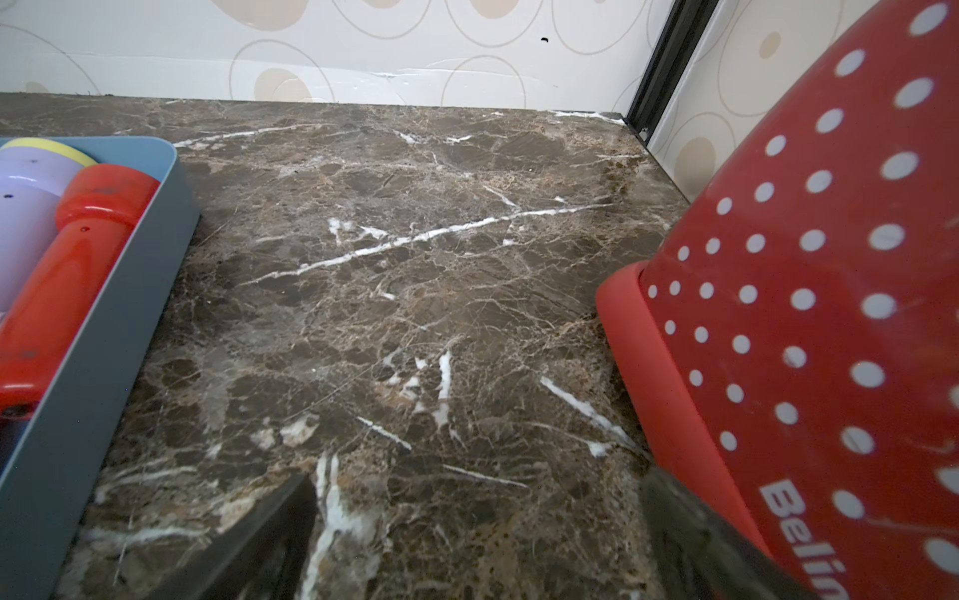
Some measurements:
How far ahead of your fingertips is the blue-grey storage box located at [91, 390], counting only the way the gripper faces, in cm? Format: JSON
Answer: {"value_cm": 4.0}
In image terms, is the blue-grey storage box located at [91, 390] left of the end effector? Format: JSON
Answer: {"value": true}
